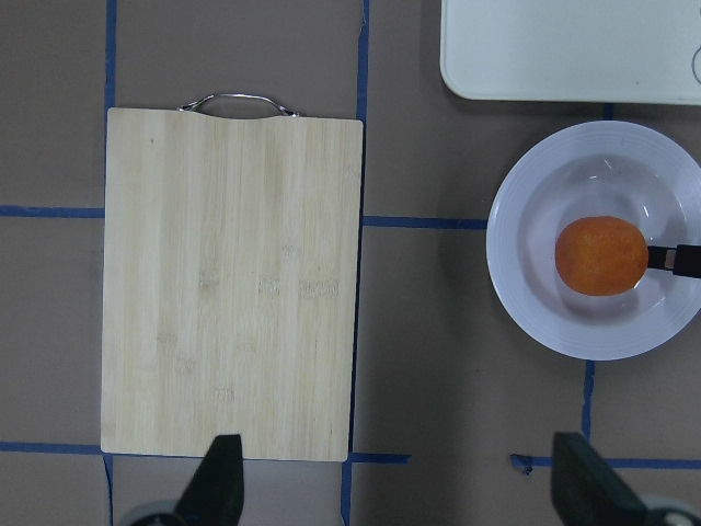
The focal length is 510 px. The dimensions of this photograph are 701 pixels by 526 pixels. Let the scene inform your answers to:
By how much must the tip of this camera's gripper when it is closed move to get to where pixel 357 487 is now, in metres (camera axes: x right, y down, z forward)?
(-0.010, 0.169, 0.352)

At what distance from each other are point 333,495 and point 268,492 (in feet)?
0.214

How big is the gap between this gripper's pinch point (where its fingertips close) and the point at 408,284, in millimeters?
345

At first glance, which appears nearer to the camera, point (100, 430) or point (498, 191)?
point (498, 191)

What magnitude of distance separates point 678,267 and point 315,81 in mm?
364

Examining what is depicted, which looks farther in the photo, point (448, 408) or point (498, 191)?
point (448, 408)

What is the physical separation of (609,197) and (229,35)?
400mm

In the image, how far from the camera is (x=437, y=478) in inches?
20.24

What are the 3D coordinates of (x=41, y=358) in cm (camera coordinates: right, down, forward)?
(-31.0, 9.6, 49.9)

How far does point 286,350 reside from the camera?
49.7 cm

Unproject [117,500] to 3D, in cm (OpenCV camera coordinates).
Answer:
(-24.0, 24.0, 51.0)

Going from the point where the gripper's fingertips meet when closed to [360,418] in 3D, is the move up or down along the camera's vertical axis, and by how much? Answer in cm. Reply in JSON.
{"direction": "down", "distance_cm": 9.8}

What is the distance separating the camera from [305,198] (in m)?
0.489

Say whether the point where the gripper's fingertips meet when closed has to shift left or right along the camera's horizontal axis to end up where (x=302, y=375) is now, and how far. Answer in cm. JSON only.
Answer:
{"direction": "left", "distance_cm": 6.3}

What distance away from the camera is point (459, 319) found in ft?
1.657

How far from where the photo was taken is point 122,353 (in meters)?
0.494

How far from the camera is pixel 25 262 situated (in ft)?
1.618

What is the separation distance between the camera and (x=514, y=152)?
0.496 meters

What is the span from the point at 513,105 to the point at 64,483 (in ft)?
1.915

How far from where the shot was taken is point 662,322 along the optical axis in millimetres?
486

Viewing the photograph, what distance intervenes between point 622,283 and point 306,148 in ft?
1.020

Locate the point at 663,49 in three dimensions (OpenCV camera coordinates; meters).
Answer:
(0.300, -0.207, 0.490)

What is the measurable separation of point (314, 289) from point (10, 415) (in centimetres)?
33.0

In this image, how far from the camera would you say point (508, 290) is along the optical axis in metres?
0.478
